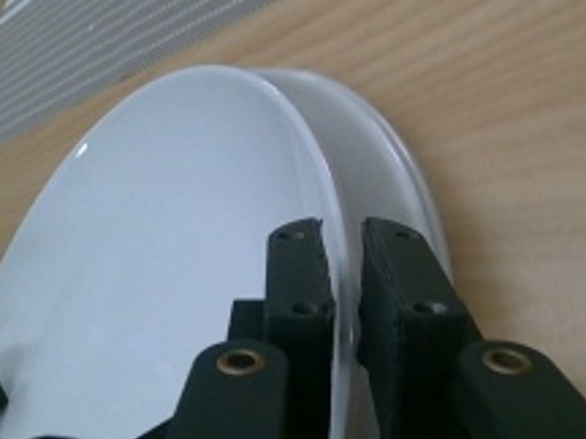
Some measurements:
1. The top plate at 166,285 — depth? Answer in metres. Roughly is fine. Leave out the unit.
0.20
2. Which is the closer of the two, the spot at 196,107 or the spot at 364,429?
spot at 364,429
3. camera to the spot at 164,142 distance pls
Answer in metres. Roughly is fine. Leave out the unit.
0.21
4. From the viewpoint of this shot, is the spot at 478,128 under 0.33m away? Yes or no?
yes
5. Estimate the camera's range to the spot at 457,44. Answer in metres. Roughly is fine. Leave out the unit.
0.18
6. 0.037m: is the spot at 373,304 farther than that from the camera? Yes or no?
yes
7. How far away does the spot at 153,120 sit from the point where this was shot? Answer in metres. Roughly is fine. Leave out the unit.
0.21
8. Using depth, how far is the top plate at 166,285 from the spot at 153,120? Answer in metres. Roughly is fine. Leave out the unit.
0.06
